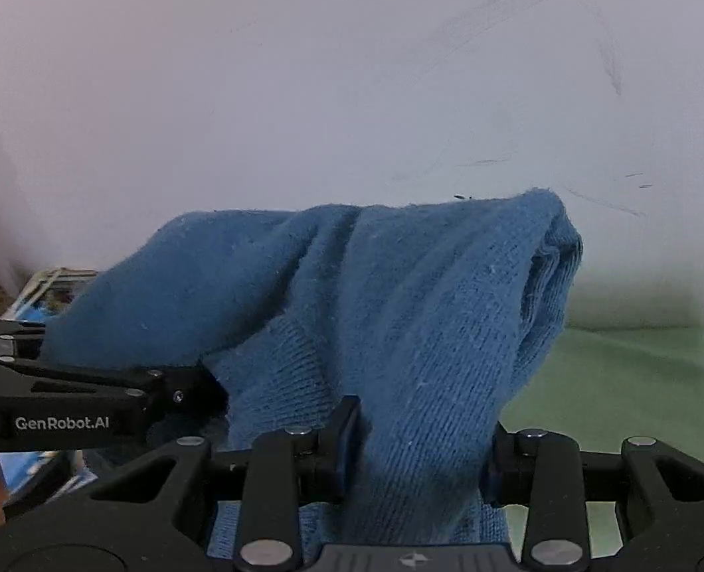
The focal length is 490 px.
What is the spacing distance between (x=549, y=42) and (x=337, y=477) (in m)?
0.266

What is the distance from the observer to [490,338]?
108 millimetres

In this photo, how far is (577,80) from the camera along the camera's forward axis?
0.256 metres

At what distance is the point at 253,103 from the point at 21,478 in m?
0.542

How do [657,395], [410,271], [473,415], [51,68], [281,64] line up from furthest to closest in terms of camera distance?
1. [51,68]
2. [281,64]
3. [657,395]
4. [410,271]
5. [473,415]

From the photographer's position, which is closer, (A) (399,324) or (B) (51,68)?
(A) (399,324)

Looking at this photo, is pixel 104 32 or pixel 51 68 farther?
pixel 51 68

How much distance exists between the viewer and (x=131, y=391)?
159 mm

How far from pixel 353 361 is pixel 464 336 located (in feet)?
0.101

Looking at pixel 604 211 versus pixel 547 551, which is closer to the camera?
pixel 547 551

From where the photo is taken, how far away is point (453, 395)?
104 millimetres

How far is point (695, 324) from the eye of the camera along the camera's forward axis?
31.5 centimetres

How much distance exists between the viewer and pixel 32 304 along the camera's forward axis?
0.846m

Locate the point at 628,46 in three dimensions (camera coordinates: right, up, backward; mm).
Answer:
(153, 139, -225)

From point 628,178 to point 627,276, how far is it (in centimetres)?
8.6

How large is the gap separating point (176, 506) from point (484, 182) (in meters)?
0.319

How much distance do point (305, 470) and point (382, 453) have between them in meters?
0.021

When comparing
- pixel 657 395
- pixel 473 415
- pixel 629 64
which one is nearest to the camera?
pixel 473 415

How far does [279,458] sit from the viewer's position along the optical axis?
8.5 cm

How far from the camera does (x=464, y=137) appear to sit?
1.063 ft

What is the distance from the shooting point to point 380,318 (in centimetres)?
12.3

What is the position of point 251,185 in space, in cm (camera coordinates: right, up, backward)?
(-9.8, 9.6, -46.2)

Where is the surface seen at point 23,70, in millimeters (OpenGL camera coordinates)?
(-453, 283, -509)
